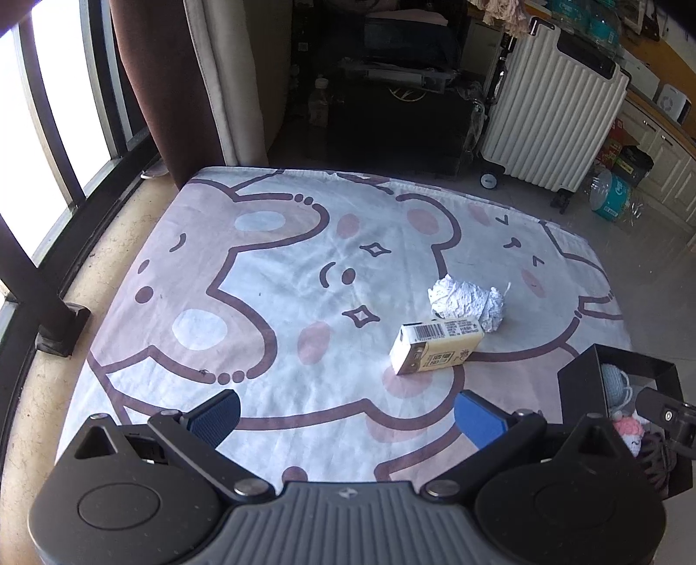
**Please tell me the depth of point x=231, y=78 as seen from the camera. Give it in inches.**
Roughly 12.7 in.

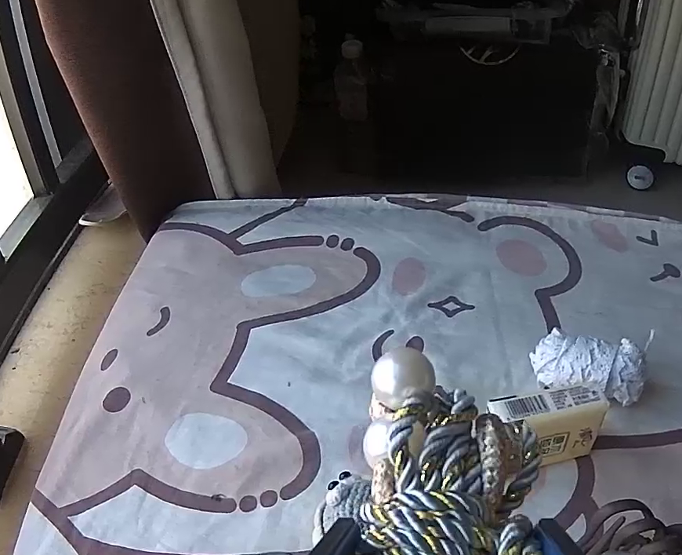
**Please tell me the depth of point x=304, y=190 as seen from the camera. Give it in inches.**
Roughly 36.2 in.

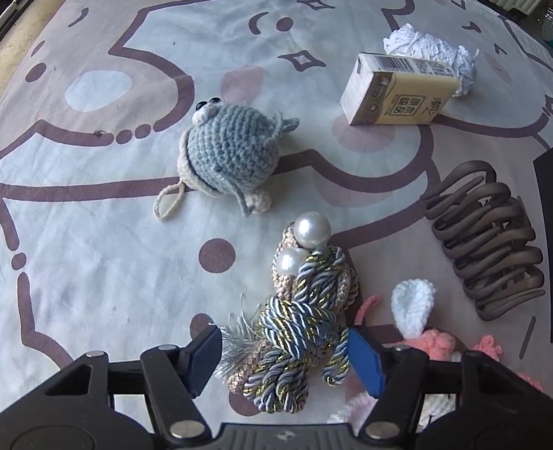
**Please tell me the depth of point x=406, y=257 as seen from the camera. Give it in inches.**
Roughly 7.9 in.

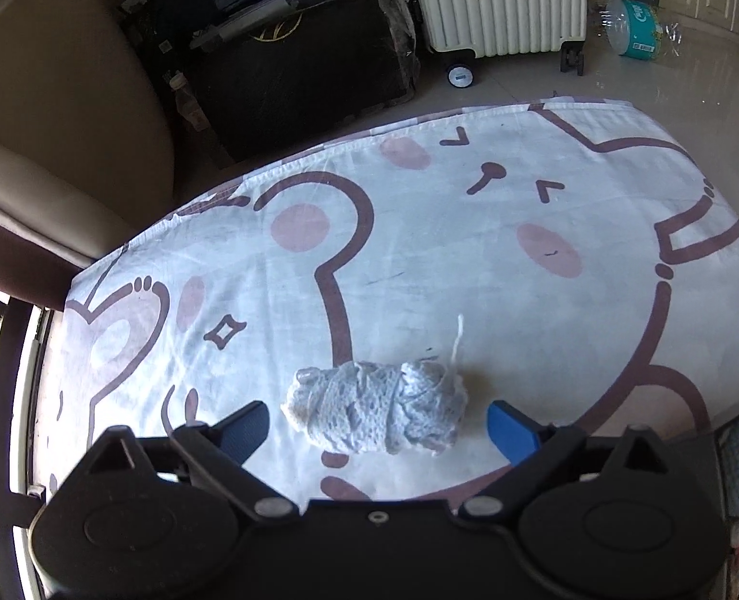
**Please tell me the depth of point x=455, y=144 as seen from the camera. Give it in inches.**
Roughly 10.3 in.

